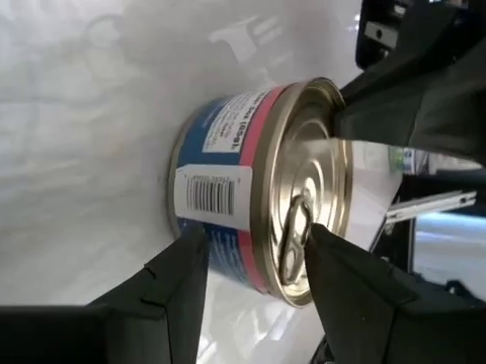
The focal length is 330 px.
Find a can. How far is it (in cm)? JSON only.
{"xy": [260, 171], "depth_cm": 9.8}
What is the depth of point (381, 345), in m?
0.062
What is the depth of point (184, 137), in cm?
12.2
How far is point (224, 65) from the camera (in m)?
0.141
